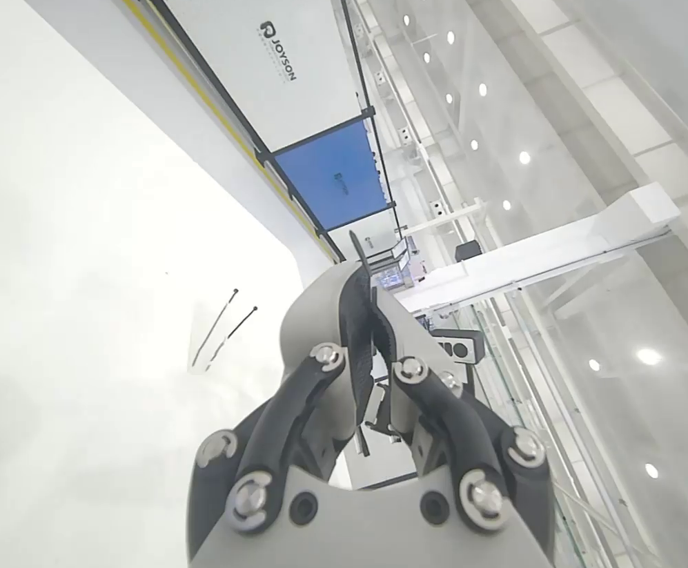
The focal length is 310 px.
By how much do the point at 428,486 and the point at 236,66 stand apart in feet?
6.672

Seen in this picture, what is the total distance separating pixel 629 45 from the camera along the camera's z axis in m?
2.970

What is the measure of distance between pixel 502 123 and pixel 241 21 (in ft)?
13.122

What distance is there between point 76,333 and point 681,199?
4268 millimetres

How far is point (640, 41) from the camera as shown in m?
2.881

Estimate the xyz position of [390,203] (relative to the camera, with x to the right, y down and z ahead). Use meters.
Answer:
(0.435, -0.722, 2.693)

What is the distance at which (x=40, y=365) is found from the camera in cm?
21.3

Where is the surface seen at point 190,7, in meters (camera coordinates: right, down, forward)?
(-0.687, -1.257, 1.408)

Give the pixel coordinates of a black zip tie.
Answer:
(357,250)

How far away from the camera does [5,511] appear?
178 millimetres

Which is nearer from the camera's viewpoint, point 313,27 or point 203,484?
point 203,484

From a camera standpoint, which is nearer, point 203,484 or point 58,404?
point 203,484

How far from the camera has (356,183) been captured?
7.865ft

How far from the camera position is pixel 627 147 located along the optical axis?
2.892 meters

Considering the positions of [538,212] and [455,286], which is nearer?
[455,286]

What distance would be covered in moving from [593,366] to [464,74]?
4611 mm

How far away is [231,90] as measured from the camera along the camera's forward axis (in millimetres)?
1702

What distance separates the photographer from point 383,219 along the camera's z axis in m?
2.826
